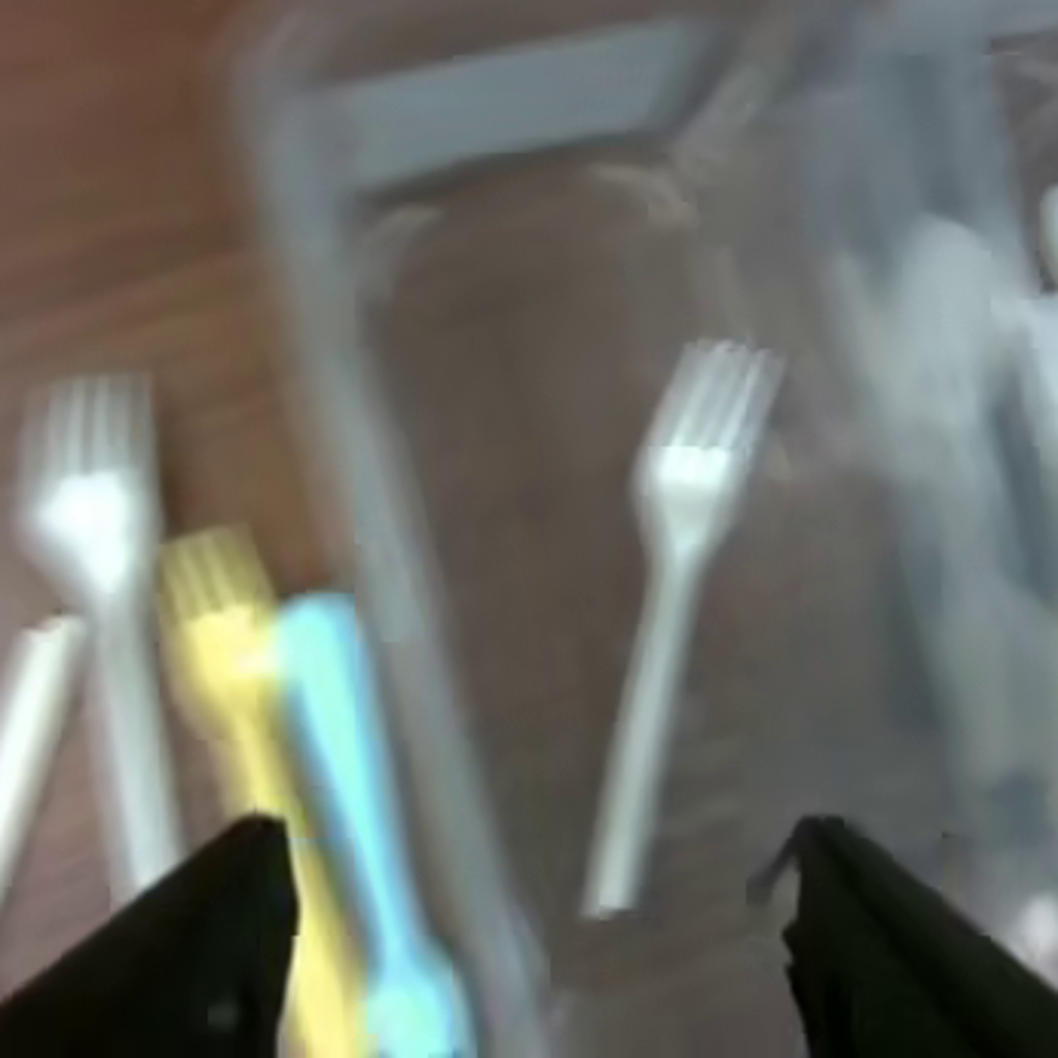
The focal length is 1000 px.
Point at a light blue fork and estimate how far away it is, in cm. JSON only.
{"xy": [417, 1010], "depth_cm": 27.9}
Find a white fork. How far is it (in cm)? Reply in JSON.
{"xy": [695, 457], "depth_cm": 30.3}
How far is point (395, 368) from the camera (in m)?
0.29
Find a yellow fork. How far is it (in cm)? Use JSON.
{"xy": [221, 613], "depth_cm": 28.1}
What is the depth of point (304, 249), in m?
0.29
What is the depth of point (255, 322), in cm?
29.0
